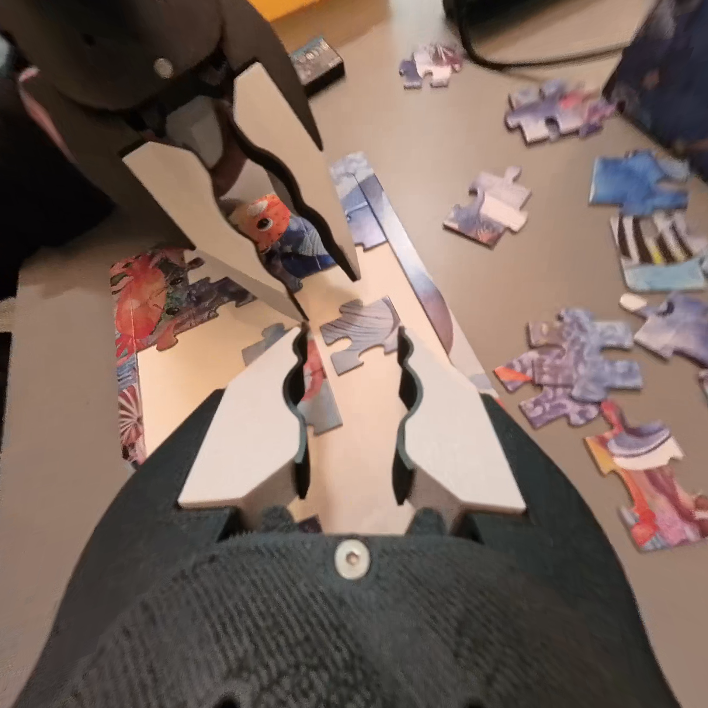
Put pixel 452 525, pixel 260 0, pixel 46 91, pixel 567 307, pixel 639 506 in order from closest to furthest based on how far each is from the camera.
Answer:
pixel 452 525, pixel 46 91, pixel 639 506, pixel 567 307, pixel 260 0

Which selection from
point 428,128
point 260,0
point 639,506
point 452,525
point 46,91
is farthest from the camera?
point 260,0

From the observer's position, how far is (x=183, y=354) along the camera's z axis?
199 millimetres

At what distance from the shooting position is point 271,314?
0.20 meters

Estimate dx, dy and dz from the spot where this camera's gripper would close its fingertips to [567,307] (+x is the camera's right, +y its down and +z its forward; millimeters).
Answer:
(116, -11, 9)

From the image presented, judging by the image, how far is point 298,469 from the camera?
0.233ft

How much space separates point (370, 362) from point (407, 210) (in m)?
0.11

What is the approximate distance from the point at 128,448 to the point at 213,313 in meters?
0.10

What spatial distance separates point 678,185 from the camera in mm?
169

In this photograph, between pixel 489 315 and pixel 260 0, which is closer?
pixel 489 315

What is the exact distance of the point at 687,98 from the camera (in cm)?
16.1

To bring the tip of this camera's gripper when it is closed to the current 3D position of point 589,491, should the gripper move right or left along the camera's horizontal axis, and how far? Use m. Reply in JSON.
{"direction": "right", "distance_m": 0.107}

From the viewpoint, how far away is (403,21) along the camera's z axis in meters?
0.26

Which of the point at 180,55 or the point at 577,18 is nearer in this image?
the point at 180,55

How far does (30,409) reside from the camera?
209 millimetres

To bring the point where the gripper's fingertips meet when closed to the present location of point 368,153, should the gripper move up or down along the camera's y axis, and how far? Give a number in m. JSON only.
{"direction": "up", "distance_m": 0.135}

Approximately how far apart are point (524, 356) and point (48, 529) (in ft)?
0.96

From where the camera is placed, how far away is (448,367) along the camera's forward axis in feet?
0.34

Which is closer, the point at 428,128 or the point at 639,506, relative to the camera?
the point at 639,506

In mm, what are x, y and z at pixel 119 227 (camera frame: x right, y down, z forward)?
(-197, -106, 249)

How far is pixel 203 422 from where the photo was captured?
8.1 centimetres

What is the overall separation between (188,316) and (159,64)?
0.435ft

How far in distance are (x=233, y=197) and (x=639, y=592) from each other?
0.33 m

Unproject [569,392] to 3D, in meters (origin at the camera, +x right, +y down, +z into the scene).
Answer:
(0.107, 0.019, 0.148)

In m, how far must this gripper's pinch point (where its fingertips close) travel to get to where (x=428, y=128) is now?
0.17

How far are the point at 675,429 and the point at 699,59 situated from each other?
0.19 metres

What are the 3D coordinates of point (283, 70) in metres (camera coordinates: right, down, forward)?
(-0.031, -0.124, 0.130)
